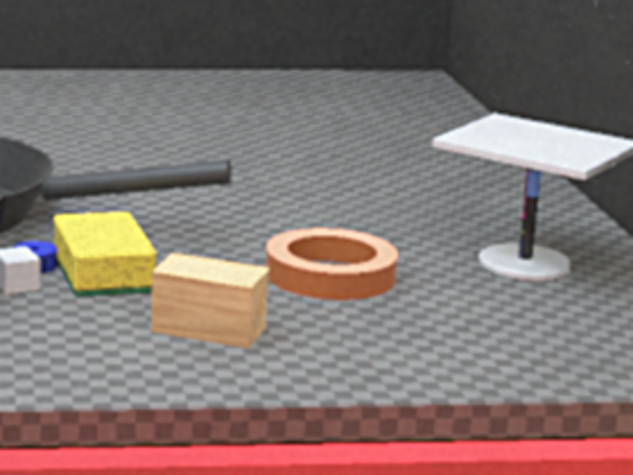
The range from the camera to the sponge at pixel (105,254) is one hundred thirty-two centimetres.
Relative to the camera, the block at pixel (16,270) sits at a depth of one hundred thirty-one centimetres.
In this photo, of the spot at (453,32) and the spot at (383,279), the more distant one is the spot at (453,32).
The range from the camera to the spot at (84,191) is one hundred forty-six centimetres.
